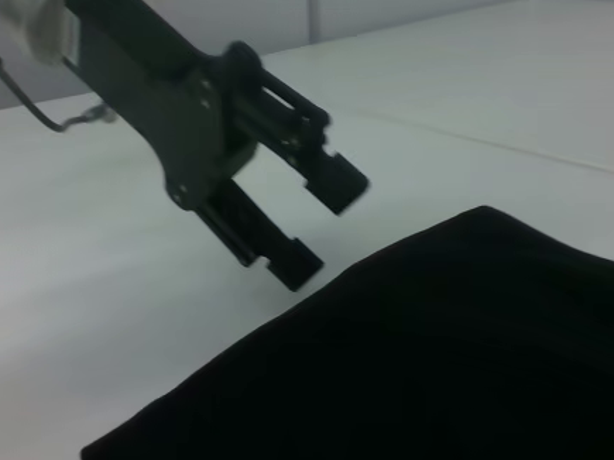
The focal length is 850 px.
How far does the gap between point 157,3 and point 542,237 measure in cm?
63.0

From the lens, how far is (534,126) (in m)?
0.66

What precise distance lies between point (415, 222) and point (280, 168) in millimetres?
135

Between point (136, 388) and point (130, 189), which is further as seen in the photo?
point (130, 189)

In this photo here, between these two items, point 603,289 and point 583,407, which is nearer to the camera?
point 583,407

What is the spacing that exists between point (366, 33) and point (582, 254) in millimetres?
728

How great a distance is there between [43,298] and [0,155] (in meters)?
0.28

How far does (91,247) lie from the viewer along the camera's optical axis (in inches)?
18.89

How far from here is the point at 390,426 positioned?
303 millimetres

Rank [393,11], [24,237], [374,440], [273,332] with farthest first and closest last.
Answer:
[393,11] → [24,237] → [273,332] → [374,440]

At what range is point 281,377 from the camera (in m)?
0.33

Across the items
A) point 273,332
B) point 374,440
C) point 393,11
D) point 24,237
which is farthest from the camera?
point 393,11

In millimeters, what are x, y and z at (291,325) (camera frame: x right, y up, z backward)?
(-7, -41, -366)

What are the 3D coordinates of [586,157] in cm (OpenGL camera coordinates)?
(18.8, 4.9, -58.7)

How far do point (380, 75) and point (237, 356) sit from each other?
564mm

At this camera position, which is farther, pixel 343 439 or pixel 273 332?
pixel 273 332

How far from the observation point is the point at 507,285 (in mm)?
389

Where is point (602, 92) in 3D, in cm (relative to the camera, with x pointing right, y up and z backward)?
(25.3, 11.9, -74.7)

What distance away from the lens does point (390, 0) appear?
112.0 centimetres

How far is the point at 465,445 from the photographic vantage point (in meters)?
0.29

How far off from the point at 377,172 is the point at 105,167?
20.2cm

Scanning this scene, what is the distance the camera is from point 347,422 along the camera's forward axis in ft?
1.00

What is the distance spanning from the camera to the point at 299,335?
358 mm
